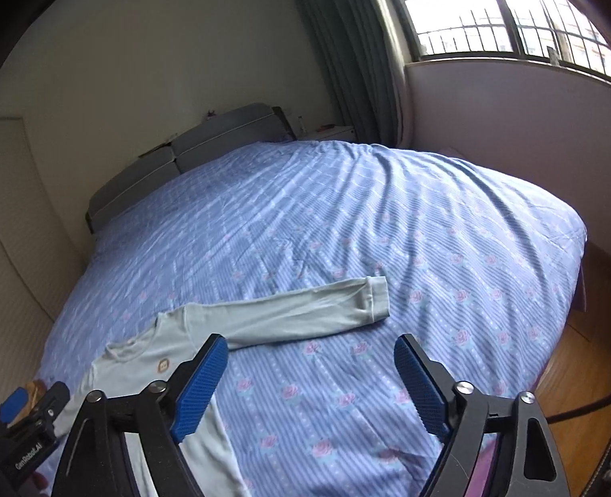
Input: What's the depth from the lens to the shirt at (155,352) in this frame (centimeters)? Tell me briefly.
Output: 35.5 cm, roughly.
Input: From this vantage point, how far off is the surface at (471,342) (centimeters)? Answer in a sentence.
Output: It's 23.3 cm away.
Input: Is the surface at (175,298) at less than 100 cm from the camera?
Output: Yes
